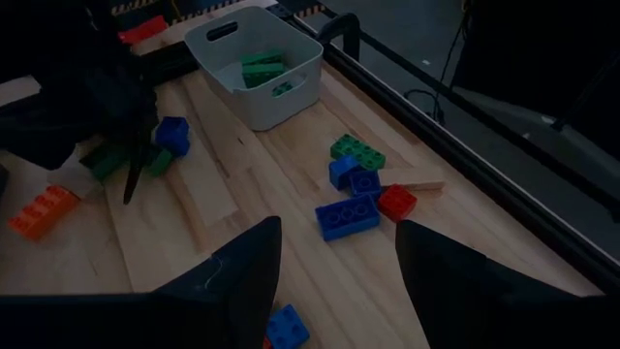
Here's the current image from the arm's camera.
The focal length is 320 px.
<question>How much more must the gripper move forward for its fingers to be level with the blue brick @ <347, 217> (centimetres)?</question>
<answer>It's 20.9 centimetres.</answer>
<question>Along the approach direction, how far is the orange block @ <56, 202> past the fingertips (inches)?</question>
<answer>Around 9.7 inches forward.</answer>
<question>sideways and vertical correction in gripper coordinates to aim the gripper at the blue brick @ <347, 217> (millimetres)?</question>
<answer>In the tool frame, pointing the fingers straight at the blue brick @ <347, 217> calls for a shift of 27 millimetres to the right and 107 millimetres down.</answer>
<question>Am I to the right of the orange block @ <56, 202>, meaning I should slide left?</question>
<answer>yes</answer>
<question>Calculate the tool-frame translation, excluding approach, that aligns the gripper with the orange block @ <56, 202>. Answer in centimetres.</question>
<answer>You'd move 32.1 centimetres to the left and 10.7 centimetres down.</answer>
